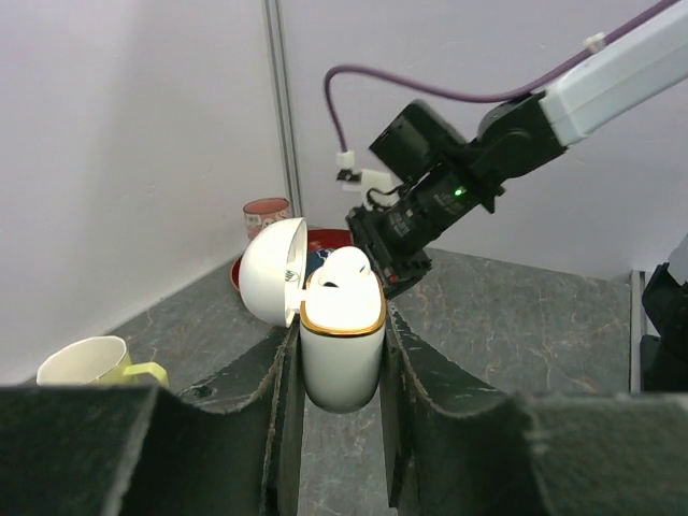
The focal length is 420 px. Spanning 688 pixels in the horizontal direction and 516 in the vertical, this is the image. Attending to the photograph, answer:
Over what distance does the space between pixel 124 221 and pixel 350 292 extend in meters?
0.693

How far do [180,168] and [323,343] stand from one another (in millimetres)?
756

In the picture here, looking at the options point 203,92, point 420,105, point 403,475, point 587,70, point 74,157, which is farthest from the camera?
point 203,92

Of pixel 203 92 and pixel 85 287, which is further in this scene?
pixel 203 92

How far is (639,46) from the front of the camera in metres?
0.319

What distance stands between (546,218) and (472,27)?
0.355 meters

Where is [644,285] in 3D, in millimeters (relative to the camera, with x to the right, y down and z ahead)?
(488, 43, 691)

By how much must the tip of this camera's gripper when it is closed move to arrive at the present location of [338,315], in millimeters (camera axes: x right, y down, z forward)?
(-1, -4, -42)

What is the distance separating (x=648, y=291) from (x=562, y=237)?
1.019 feet

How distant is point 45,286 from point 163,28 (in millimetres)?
451

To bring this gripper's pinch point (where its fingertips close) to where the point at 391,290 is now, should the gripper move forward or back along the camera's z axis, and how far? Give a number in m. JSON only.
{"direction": "forward", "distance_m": 0.321}

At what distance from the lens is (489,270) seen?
2.521ft

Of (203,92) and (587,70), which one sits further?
(203,92)

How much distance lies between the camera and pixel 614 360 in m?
0.541

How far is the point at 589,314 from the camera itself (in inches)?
24.89

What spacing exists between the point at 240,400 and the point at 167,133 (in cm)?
76.9

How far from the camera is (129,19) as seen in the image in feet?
2.105

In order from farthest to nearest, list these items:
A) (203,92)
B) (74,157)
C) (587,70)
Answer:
(203,92)
(74,157)
(587,70)

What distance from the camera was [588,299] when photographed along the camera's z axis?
0.667m

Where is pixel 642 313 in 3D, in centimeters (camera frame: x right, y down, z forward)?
(43.7, 8.0, 62.3)

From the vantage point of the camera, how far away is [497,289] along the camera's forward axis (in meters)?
0.710

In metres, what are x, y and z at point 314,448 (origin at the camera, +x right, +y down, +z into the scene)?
(-0.038, 0.203, 0.450)

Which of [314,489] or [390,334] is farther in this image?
[314,489]

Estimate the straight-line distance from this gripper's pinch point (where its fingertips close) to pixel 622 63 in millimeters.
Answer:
328

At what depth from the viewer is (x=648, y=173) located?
0.656 m

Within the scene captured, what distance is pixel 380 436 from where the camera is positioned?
0.458 meters

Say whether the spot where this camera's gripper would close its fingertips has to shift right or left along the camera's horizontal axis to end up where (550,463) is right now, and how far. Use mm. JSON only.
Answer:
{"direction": "right", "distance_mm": 17}
